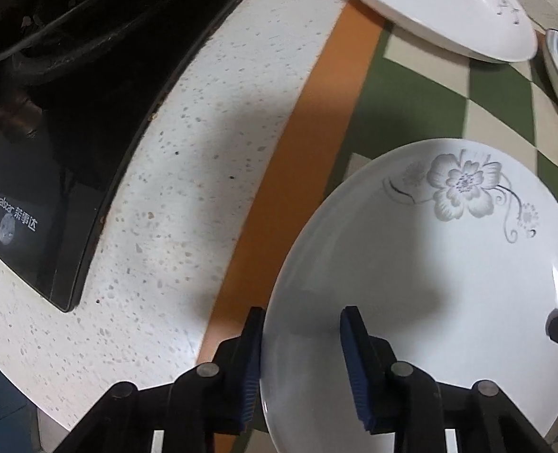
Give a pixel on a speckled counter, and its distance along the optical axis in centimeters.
x=186, y=181, 14 cm
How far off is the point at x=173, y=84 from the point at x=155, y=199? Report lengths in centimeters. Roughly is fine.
7 cm
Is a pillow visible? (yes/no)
no
